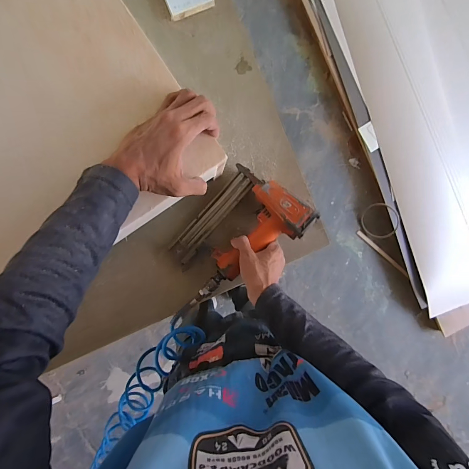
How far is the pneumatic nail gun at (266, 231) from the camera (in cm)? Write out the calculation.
Edge pixels: (284, 188), (191, 305)
Physical span ~ 26.4 cm
Span in pixels = sqrt((284 - 191)**2 + (305 - 188)**2) = 149 px
Focal length ~ 300 px
Depth = focal length * physical span / span in pixels = 300 * 26.4 / 149 = 53.2 cm
